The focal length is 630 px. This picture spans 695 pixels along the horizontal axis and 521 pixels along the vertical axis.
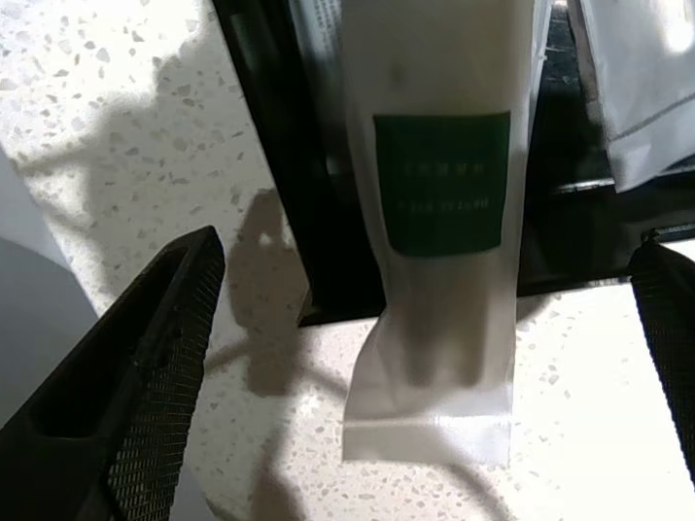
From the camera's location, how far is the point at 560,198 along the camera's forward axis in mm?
175

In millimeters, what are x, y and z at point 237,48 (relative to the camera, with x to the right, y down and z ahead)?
(-22, -43, 131)

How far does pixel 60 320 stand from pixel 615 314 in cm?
97.7

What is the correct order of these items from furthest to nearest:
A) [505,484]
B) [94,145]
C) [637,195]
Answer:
1. [505,484]
2. [94,145]
3. [637,195]

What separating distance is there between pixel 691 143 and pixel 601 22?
0.04m

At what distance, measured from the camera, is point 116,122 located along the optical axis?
200mm

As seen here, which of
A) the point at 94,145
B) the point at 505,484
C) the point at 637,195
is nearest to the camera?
the point at 637,195

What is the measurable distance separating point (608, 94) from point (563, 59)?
0.060 ft

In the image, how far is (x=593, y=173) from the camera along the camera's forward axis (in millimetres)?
172

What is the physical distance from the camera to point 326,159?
6.66 inches

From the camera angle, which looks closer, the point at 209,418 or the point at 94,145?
the point at 94,145

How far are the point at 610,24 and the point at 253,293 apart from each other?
0.459ft

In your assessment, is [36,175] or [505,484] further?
[505,484]

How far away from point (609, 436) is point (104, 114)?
0.689 feet

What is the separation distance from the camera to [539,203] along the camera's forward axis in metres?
0.18

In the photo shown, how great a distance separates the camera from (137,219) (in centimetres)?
21.6

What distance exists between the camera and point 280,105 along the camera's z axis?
0.482 ft

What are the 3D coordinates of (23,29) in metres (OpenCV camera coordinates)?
(-0.092, -0.066, 0.189)

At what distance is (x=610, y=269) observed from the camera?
14.3cm

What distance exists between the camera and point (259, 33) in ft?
0.46

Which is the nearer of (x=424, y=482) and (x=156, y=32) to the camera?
(x=156, y=32)

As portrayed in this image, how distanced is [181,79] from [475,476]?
18.6 centimetres

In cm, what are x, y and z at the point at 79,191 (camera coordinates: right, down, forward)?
(-8.8, -2.2, 21.4)
